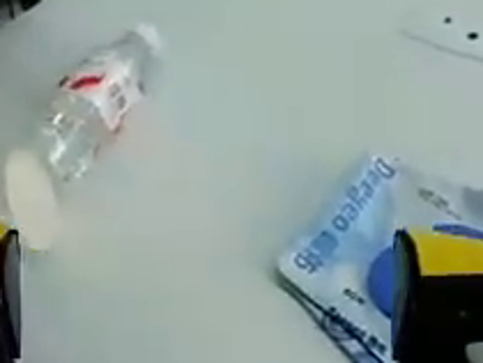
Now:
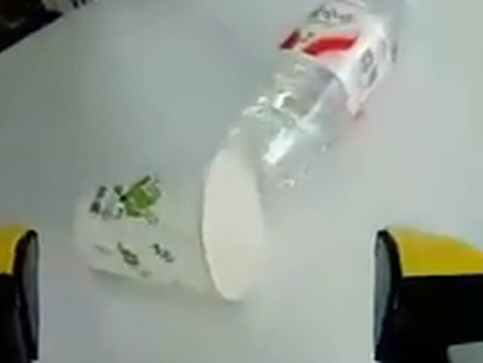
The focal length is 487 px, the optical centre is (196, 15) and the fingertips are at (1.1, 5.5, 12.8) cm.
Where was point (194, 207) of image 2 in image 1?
[0, 187]
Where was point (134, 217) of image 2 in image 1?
out of view
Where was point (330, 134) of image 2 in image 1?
[94, 141]
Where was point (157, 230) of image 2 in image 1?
out of view
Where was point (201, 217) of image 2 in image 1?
[5, 193]
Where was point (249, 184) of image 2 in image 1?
[40, 176]
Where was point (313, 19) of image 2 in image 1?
[79, 66]
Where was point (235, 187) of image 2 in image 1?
[32, 177]
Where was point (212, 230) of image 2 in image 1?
[15, 200]
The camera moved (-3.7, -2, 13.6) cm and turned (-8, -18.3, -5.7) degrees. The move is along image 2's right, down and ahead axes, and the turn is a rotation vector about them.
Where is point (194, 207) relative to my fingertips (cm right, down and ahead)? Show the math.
Same point in image 1: (0, 187)
Lens distortion: too large to triangulate
Depth by eye ≈ 19.6 cm
Right of the camera ≈ -0.1 cm
Down from the camera ≈ 8.2 cm
From the fingertips = (right, down, depth) − fingertips = (-0.1, 8.2, 19.6) − (1.1, 5.5, 12.8) = (-1.2, 2.7, 6.8) cm
Between the fingers? no
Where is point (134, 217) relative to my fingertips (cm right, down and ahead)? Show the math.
Same point in image 1: out of view, so can't triangulate
Depth by eye ≈ 20.8 cm
Right of the camera ≈ -2.8 cm
Down from the camera ≈ 9.2 cm
From the fingertips = (right, down, depth) − fingertips = (-2.8, 9.2, 20.8) − (1.1, 5.5, 12.8) = (-3.9, 3.7, 8.0) cm
Between the fingers? no
